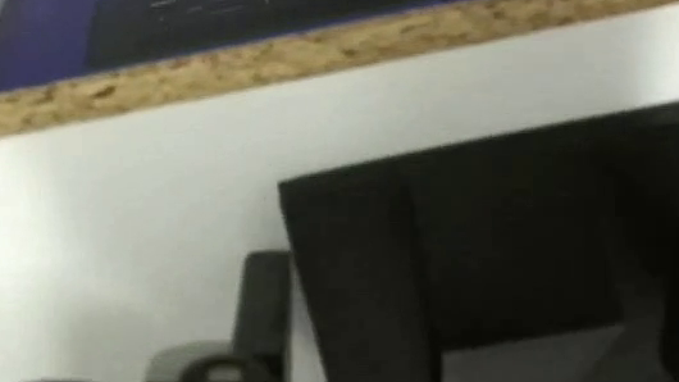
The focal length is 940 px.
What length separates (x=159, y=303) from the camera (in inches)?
6.51

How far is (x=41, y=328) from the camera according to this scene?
16.7 cm

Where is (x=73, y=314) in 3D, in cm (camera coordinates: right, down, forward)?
(-4.7, 2.2, 16.6)

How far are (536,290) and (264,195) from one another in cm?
4.7

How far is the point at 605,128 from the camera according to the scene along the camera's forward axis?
0.15 metres

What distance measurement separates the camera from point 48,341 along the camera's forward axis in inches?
6.65

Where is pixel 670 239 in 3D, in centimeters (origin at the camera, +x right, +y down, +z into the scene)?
(5.5, 0.8, 15.7)

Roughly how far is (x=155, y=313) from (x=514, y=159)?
0.07 m

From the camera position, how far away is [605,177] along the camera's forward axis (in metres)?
0.15

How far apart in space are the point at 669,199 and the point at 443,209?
0.121 ft

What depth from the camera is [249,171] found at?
0.495 feet

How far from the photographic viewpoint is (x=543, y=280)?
154 mm

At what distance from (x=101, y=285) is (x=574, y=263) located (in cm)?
8.1

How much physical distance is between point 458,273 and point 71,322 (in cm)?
7.0

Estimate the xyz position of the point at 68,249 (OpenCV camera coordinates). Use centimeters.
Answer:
(-4.6, 1.0, 15.8)

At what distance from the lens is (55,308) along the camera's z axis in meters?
0.17

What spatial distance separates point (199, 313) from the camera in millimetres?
168
